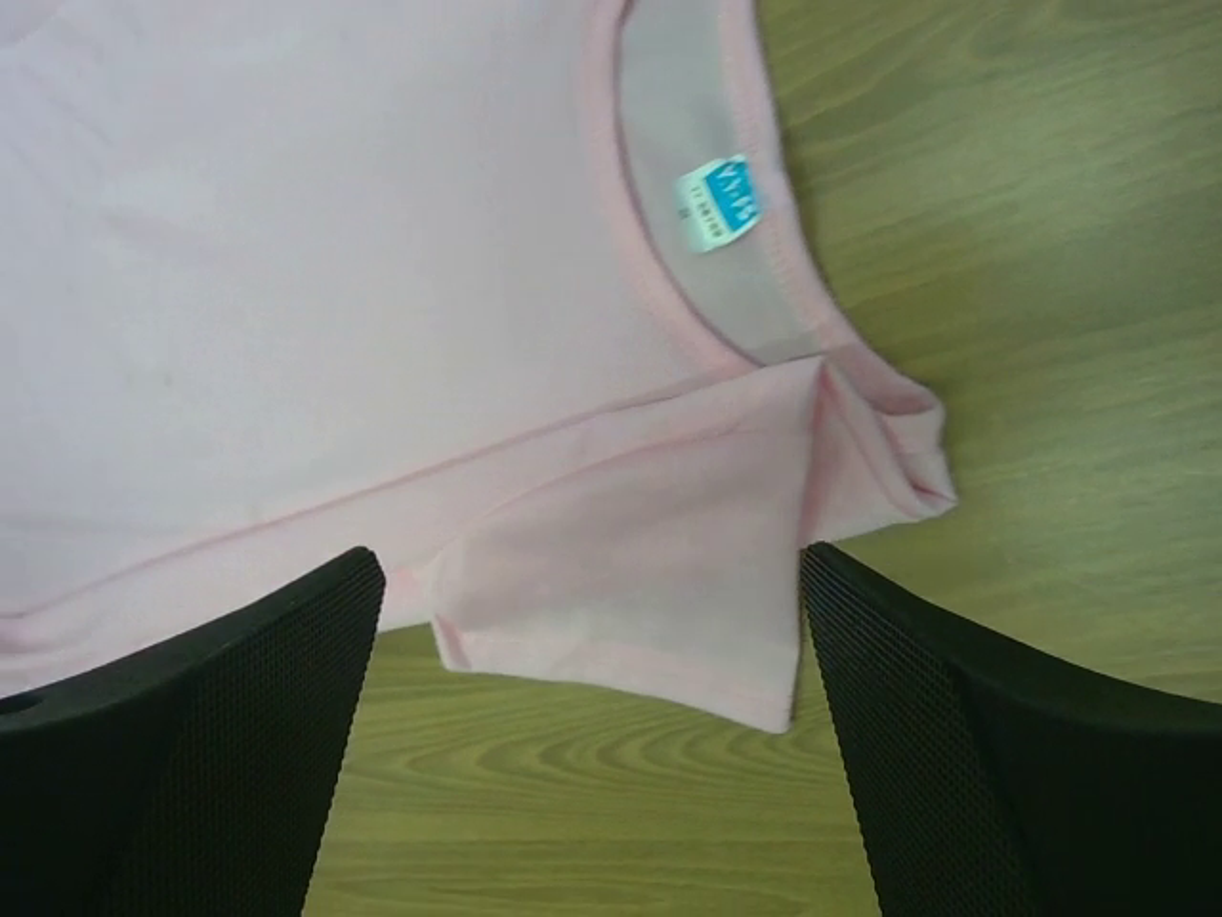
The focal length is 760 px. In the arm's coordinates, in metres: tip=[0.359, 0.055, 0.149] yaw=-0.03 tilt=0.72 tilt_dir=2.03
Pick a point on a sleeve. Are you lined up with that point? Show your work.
Sleeve: pixel (638, 574)
Where the gripper would land if lowered vertically: (725, 447)
Error right in the image: about -0.034 m
Error up in the image: about -0.054 m
Image right, in the arm's axes = (cos(yaw), sin(yaw)) = (cos(-0.03), sin(-0.03)) = (1.000, -0.030)
Image up, in the arm's axes = (-sin(yaw), cos(yaw)) = (0.030, 1.000)
Move = error right * image right + error up * image up = -0.034 * (1.000, -0.030) + (-0.054) * (0.030, 1.000) = (-0.036, -0.053) m
Target = tip + move = (0.359, 0.055) + (-0.036, -0.053) = (0.323, 0.002) m
Length of the move = sqrt((-0.036)^2 + (-0.053)^2) = 0.064 m
Lined up (within 0.02 m)? 0.064 >= 0.02, so no
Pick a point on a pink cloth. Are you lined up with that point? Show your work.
Pink cloth: pixel (340, 285)
Where the gripper would land if lowered vertically: (725, 447)
Error right in the image: about -0.167 m
Error up in the image: about 0.051 m
Image right, in the arm's axes = (cos(yaw), sin(yaw)) = (cos(-0.03), sin(-0.03)) = (1.000, -0.030)
Image up, in the arm's axes = (-sin(yaw), cos(yaw)) = (0.030, 1.000)
Move = error right * image right + error up * image up = -0.167 * (1.000, -0.030) + 0.051 * (0.030, 1.000) = (-0.165, 0.056) m
Target = tip + move = (0.359, 0.055) + (-0.165, 0.056) = (0.194, 0.111) m
Length of the move = sqrt((-0.165)^2 + 0.056^2) = 0.174 m
Lined up (within 0.02 m)? 0.174 >= 0.02, so no
